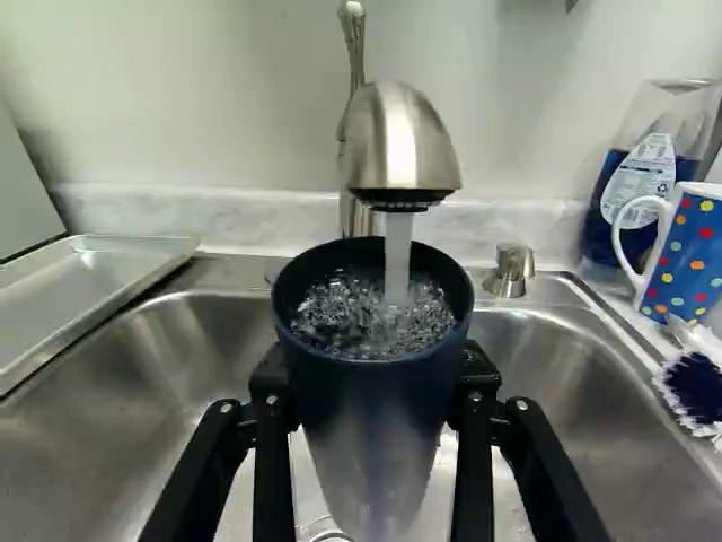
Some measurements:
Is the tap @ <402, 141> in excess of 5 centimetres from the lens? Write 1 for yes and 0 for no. 1
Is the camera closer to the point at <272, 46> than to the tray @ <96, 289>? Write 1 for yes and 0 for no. 1
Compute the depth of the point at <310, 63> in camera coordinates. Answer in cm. That's 33.9 centimetres.
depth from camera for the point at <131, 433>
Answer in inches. Maybe 11.3 inches.
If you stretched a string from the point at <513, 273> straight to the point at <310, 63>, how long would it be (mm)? Estimated: 367 millimetres.
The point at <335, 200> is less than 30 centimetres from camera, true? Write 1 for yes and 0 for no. 0
